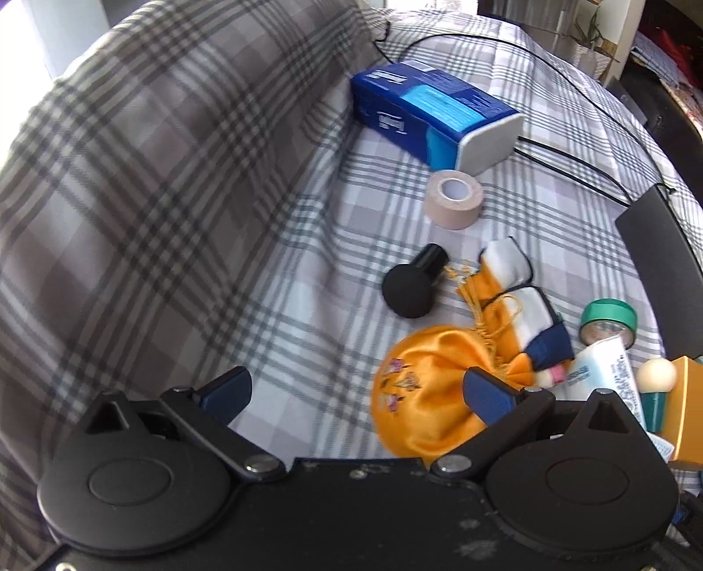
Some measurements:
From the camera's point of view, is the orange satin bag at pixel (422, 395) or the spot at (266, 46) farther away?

the spot at (266, 46)

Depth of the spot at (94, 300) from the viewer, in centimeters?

11.8 centimetres

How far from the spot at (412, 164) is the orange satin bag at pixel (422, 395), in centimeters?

22.8 centimetres

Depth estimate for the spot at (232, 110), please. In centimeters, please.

17.8 centimetres

